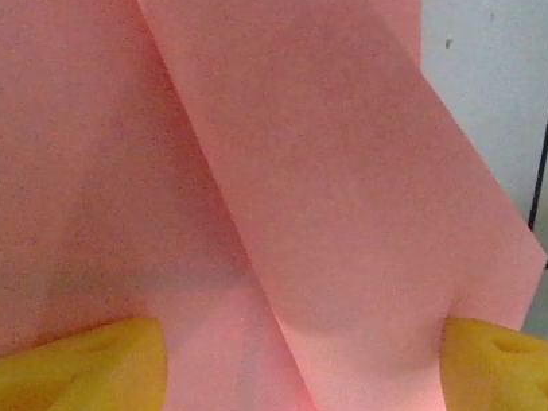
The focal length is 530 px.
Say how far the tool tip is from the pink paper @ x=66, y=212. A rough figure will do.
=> I'd put it at 5 cm.
